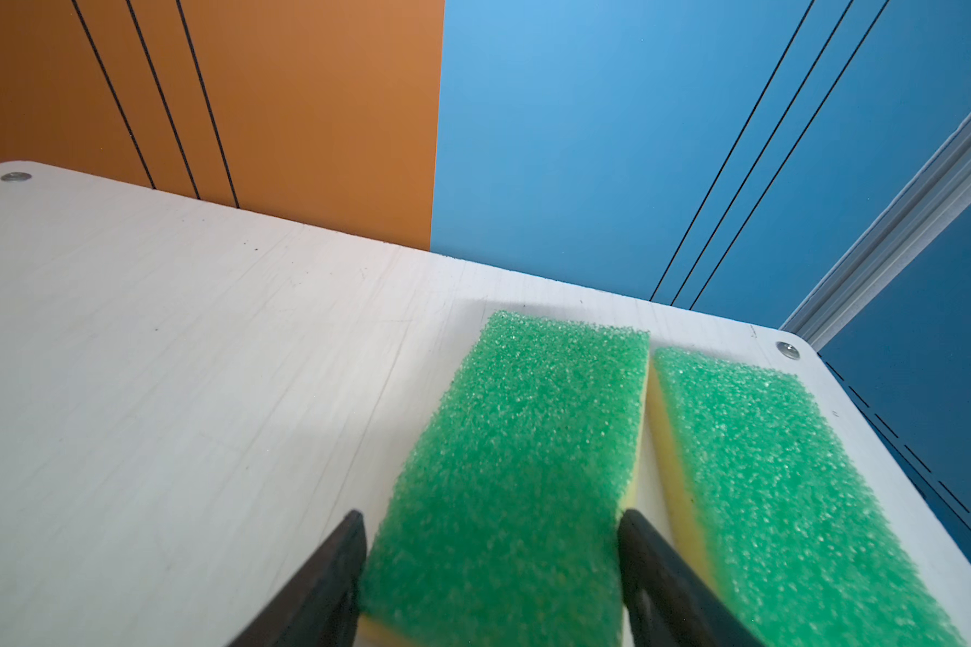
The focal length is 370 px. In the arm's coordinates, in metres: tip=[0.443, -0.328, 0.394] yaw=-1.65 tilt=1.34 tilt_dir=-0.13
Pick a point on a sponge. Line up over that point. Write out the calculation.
Sponge: at (493, 566)
Going straight down, the gripper lands at: (490, 534)
Offset right in the picture ≈ -0.001 m
Offset up in the picture ≈ -0.010 m
Picture right, in the arm's axes = (cos(yaw), sin(yaw)) = (cos(-1.65), sin(-1.65)) = (-0.079, -0.997)
Picture up, in the arm's axes = (-sin(yaw), cos(yaw)) = (0.997, -0.079)
Move = offset right · picture right + offset up · picture up = -0.001 · (-0.079, -0.997) + (-0.010) · (0.997, -0.079) = (-0.010, 0.002) m
Goal = tip + move = (0.443, -0.328) + (-0.010, 0.002) = (0.433, -0.326) m
Length of the move = √((-0.010)² + 0.002²) = 0.010 m
Lined up before moving (within 0.02 m)? 0.010 < 0.02, so yes
